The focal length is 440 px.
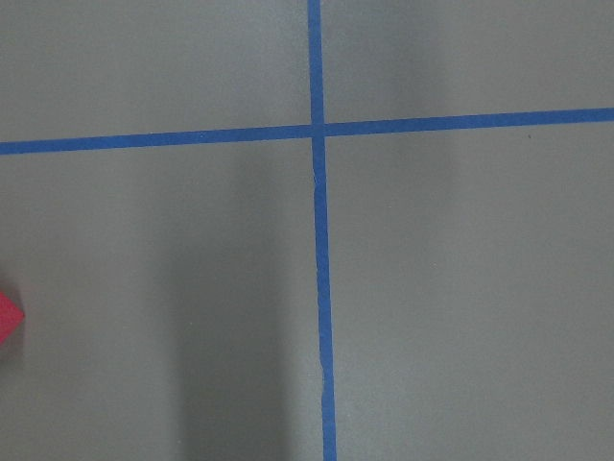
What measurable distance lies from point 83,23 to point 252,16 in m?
0.140

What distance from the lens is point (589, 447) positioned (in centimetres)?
33.6

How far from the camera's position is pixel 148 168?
0.357 meters

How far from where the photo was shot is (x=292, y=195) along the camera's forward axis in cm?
35.0

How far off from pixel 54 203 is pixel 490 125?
0.354 meters

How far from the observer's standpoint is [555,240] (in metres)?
0.338

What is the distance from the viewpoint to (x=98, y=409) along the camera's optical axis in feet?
1.175

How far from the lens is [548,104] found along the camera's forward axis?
339mm

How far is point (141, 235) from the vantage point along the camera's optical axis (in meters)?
0.357

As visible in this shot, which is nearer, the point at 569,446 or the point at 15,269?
the point at 569,446

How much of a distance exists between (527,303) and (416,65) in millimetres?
202

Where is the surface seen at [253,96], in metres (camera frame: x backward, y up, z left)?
(-0.352, 0.105, 0.042)

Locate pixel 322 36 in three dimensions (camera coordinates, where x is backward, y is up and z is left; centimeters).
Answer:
(-34.9, 15.2, -1.2)

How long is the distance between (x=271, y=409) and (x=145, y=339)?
11.5 centimetres

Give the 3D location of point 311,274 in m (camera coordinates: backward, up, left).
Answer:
(-0.349, -0.036, -0.003)

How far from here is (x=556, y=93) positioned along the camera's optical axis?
1.110ft

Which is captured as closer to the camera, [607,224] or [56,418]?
[607,224]

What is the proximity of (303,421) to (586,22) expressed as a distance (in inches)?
14.89

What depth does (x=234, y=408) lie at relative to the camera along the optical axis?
352 mm

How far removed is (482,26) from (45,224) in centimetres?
38.2

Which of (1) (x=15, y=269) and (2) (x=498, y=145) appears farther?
(1) (x=15, y=269)
